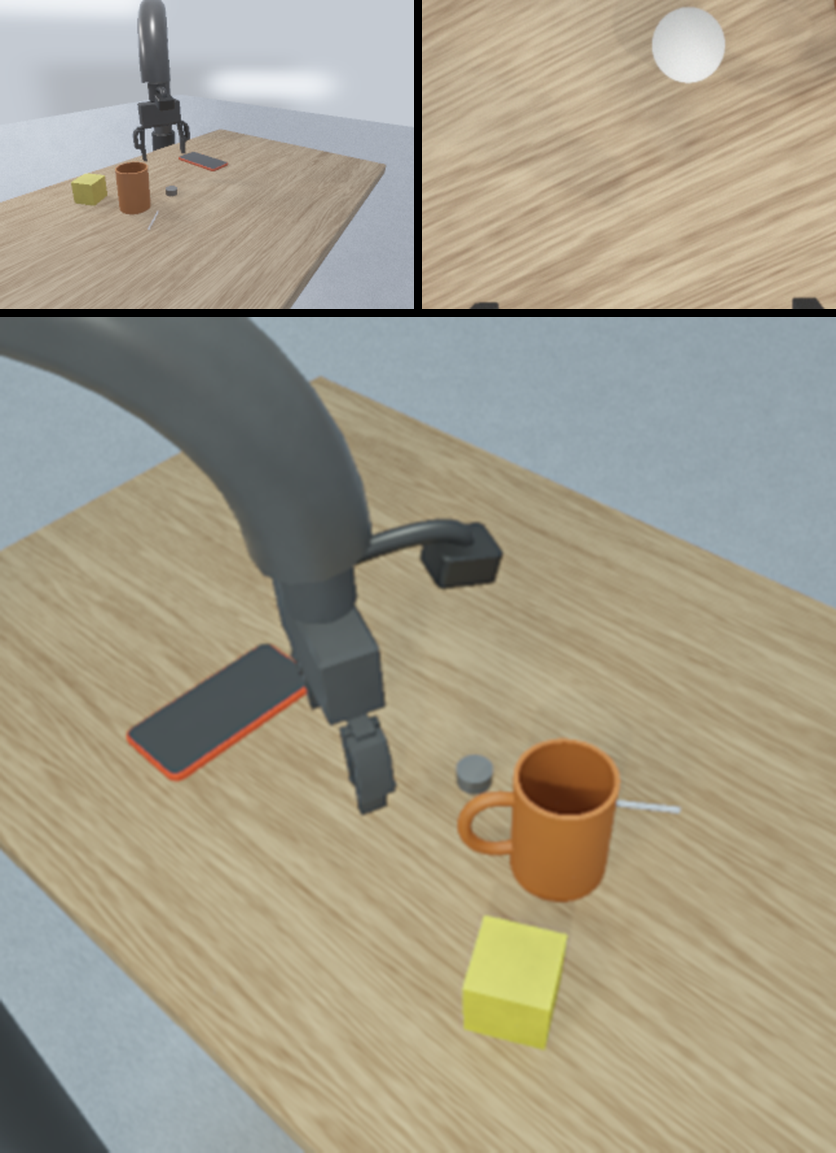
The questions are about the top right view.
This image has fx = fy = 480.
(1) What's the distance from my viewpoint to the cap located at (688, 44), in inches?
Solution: 7.2 in
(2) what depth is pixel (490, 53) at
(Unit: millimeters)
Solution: 209 mm
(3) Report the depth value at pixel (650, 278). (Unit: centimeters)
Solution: 21.4 cm
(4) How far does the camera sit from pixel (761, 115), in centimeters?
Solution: 19.7 cm
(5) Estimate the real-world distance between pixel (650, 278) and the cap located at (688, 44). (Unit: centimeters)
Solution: 10.4 cm
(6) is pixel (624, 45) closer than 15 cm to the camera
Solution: no
